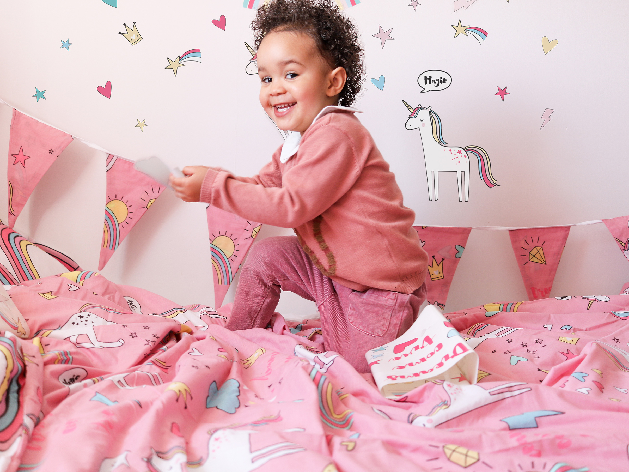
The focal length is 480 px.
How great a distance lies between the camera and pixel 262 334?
1100mm

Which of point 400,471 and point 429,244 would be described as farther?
point 429,244

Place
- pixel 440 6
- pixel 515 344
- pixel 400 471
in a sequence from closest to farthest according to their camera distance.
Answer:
1. pixel 400 471
2. pixel 515 344
3. pixel 440 6

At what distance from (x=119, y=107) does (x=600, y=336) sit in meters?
1.56

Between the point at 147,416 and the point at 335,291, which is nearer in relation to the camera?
the point at 147,416

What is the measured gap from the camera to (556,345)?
3.41ft

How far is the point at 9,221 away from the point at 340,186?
123cm

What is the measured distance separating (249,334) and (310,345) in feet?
0.48

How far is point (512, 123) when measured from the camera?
1.51m

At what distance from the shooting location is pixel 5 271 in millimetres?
1245

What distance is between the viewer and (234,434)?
1.99 feet

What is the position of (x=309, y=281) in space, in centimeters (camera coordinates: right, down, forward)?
(-1, 11, 115)

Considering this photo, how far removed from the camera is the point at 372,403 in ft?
2.67

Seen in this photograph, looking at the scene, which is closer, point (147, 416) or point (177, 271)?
point (147, 416)

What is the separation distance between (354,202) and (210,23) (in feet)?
3.02

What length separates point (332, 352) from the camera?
37.4 inches

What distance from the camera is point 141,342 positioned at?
940 millimetres

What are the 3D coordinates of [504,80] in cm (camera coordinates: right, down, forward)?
(59, -49, 150)

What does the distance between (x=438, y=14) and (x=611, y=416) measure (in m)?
1.25

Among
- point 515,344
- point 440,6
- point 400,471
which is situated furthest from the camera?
point 440,6

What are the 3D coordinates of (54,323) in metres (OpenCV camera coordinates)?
(-0.55, 0.18, 1.01)

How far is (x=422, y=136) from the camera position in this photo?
5.01 feet

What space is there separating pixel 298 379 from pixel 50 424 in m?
0.36
